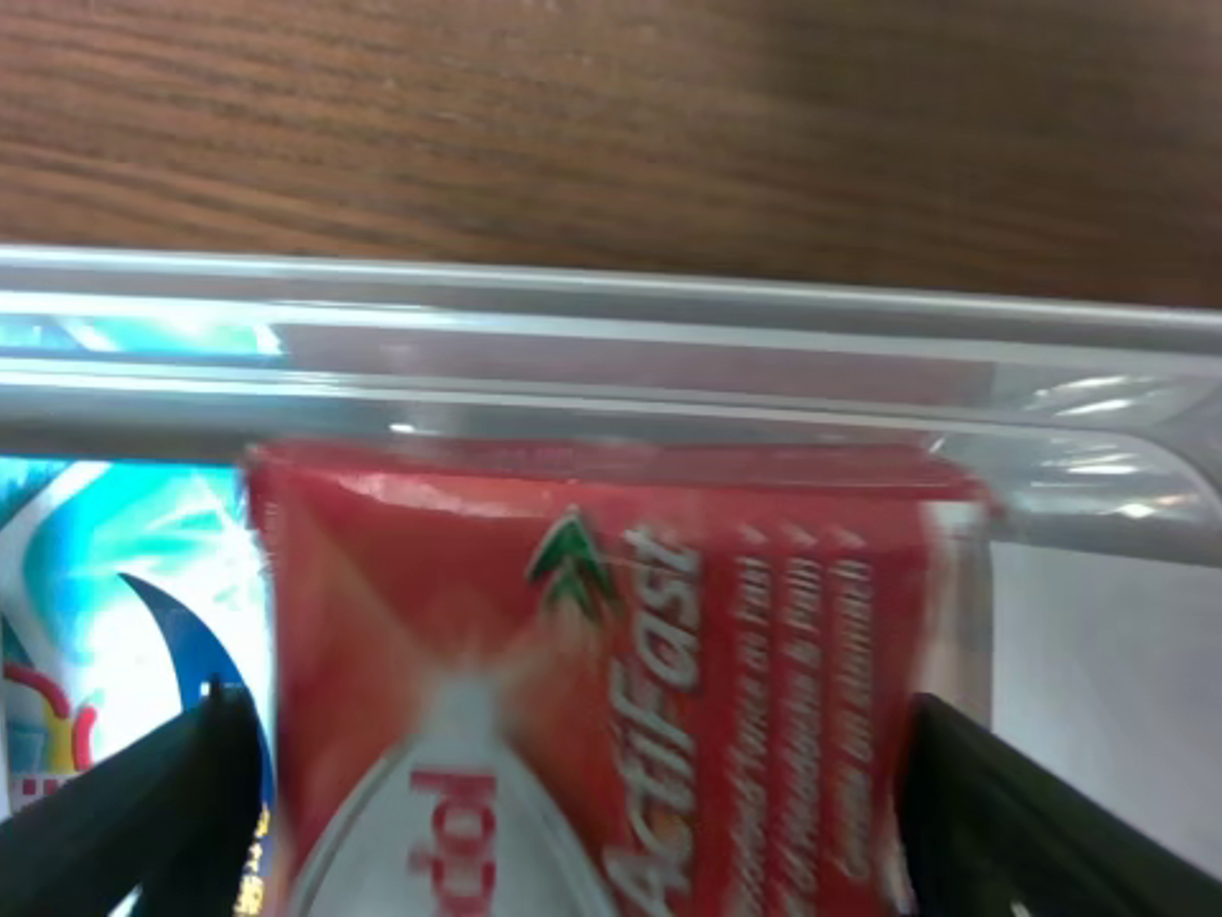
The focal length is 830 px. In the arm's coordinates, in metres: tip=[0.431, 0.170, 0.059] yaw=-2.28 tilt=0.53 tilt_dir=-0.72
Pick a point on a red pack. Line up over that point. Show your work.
Red pack: pixel (602, 627)
Going straight down, the gripper lands at: (573, 758)
Offset right in the image ≈ 0.003 m
Offset up in the image ≈ 0.017 m
Image right, in the arm's axes = (cos(yaw), sin(yaw)) = (cos(-2.28), sin(-2.28)) = (-0.651, -0.759)
Image up, in the arm's axes = (-sin(yaw), cos(yaw)) = (0.759, -0.651)
Move = offset right × image right + offset up × image up = 0.003 × (-0.651, -0.759) + 0.017 × (0.759, -0.651) = (0.011, -0.013) m
Target = tip + move = (0.431, 0.170) + (0.011, -0.013) = (0.442, 0.157) m
Distance to move = √(0.011² + (-0.013)²) = 0.017 m
Lined up to begin with (within 0.02 m)? 0.017 < 0.02, so yes
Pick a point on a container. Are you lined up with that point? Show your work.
Container: pixel (1174, 436)
Going straight down, the gripper lands at: (573, 758)
Offset right in the image ≈ 0.123 m
Offset up in the image ≈ 0.047 m
Image right, in the arm's axes = (cos(yaw), sin(yaw)) = (cos(-2.28), sin(-2.28)) = (-0.651, -0.759)
Image up, in the arm's axes = (-sin(yaw), cos(yaw)) = (0.759, -0.651)
Move = offset right × image right + offset up × image up = 0.123 × (-0.651, -0.759) + 0.047 × (0.759, -0.651) = (-0.044, -0.124) m
Target = tip + move = (0.431, 0.170) + (-0.044, -0.124) = (0.387, 0.046) m
Distance to move = √((-0.044)² + (-0.124)²) = 0.132 m
Lined up (within 0.02 m)? 0.132 ≥ 0.02, so no
